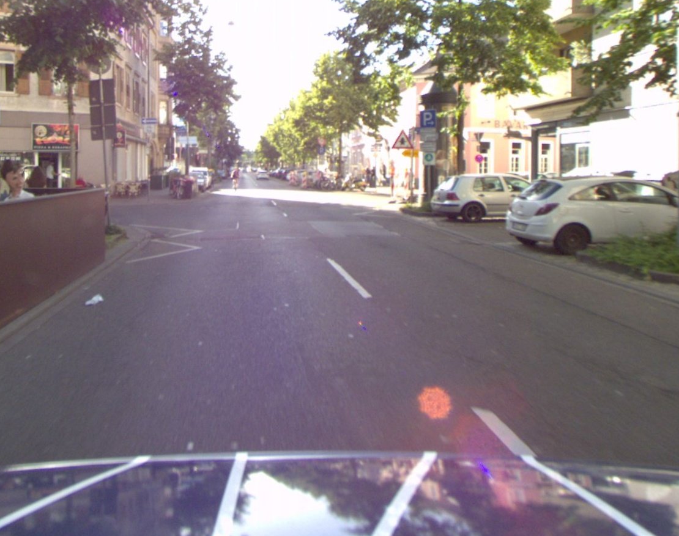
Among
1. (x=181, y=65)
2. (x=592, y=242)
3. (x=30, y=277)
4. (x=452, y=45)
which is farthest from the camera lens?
(x=181, y=65)

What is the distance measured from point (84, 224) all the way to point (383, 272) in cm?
481

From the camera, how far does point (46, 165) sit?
30.3 metres

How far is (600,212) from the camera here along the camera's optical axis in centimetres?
1111

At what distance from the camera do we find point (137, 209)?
889 inches

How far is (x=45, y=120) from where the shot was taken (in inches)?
946

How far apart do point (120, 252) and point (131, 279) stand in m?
2.55

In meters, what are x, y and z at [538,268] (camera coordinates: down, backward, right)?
(-0.09, -10.93, 3.45)

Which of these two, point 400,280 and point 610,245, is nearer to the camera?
point 400,280

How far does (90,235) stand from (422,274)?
5404 millimetres

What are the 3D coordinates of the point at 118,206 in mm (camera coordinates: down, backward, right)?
(-2808, -24592, -10381)

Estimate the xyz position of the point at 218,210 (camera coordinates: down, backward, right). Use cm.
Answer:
(-226, -2153, -489)

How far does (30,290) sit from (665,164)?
18115 millimetres

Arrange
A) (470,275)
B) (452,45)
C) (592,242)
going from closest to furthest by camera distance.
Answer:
1. (470,275)
2. (592,242)
3. (452,45)

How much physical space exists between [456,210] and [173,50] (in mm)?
22368

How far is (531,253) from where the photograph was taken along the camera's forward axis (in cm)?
1249

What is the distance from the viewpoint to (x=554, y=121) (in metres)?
23.5

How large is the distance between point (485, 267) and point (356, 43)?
11454mm

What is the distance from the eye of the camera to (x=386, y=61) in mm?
20107

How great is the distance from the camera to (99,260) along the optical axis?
28.7 feet

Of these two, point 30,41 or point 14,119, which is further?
point 14,119

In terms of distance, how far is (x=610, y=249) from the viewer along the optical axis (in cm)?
1109

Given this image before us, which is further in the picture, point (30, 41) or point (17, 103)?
point (17, 103)
